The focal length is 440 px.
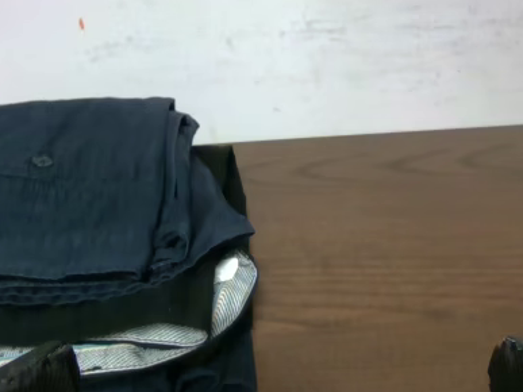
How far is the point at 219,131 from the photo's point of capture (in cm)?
60.2

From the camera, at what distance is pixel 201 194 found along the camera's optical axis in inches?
13.04

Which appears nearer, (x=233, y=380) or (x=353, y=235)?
(x=233, y=380)

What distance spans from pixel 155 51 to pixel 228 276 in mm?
355

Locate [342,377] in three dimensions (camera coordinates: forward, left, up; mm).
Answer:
(275, -52, -116)

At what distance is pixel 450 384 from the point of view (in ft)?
0.864

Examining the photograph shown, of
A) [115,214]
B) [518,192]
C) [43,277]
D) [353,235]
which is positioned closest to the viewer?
[43,277]

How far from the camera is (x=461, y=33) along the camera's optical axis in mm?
538

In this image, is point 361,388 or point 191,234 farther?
point 191,234

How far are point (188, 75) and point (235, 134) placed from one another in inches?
3.88

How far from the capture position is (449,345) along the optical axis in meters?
0.289

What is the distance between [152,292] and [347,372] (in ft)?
0.438

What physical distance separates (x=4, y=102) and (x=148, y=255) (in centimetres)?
42.8

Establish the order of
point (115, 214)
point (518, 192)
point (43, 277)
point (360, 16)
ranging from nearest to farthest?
point (43, 277)
point (115, 214)
point (518, 192)
point (360, 16)

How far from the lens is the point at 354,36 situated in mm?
540

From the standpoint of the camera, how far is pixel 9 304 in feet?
0.888

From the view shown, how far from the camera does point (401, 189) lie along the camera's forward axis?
472 mm

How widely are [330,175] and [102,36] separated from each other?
0.319 m

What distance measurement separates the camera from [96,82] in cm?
56.6

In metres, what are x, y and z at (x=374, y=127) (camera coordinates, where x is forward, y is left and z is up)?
(0.601, -0.155, 0.094)

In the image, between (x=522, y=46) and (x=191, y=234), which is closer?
(x=191, y=234)

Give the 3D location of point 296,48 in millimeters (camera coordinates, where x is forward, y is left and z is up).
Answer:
(547, -44, 183)

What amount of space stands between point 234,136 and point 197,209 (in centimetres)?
30.3
